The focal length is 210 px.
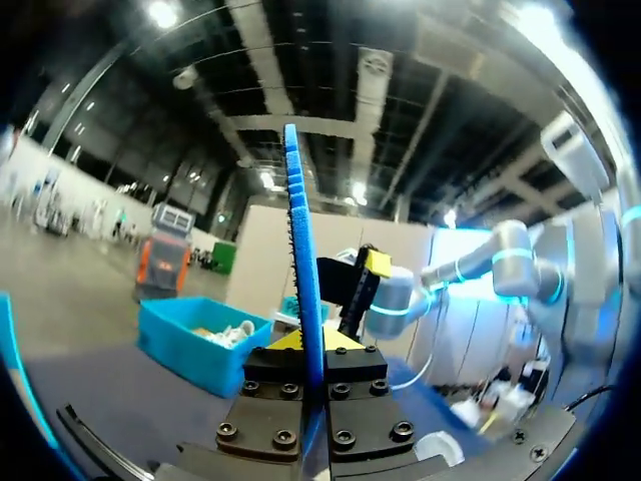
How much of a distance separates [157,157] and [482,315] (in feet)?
28.850

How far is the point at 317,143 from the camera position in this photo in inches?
246.92

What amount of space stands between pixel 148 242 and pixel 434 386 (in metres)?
4.142

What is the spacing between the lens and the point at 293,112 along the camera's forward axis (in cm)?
515.7

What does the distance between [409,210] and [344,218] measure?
18.458 ft

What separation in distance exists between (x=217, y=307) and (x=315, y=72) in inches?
217.10

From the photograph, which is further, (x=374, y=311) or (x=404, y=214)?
(x=404, y=214)

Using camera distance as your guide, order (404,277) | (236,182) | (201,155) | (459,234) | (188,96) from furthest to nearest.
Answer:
(236,182) → (201,155) → (188,96) → (459,234) → (404,277)

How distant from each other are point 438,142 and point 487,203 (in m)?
3.061

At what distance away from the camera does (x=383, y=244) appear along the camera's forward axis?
2.270 meters

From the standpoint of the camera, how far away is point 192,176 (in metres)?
6.938

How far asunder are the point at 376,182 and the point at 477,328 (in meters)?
6.146

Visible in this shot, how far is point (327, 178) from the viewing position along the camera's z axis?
7.453 meters

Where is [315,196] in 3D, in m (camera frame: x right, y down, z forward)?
(-0.109, -1.897, 8.155)

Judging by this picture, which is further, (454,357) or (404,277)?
(454,357)

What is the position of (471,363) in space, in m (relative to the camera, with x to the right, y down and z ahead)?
(1.870, 1.446, 1.790)

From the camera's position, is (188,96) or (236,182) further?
(236,182)

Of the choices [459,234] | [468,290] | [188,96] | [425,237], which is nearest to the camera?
[468,290]

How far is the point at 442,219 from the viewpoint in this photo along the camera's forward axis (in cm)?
700.8

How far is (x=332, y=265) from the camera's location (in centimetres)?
31.5

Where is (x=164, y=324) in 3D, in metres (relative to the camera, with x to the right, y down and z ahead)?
(-0.370, 0.189, 0.384)

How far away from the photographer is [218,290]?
4.673 m

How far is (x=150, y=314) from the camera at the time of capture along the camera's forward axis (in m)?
0.389
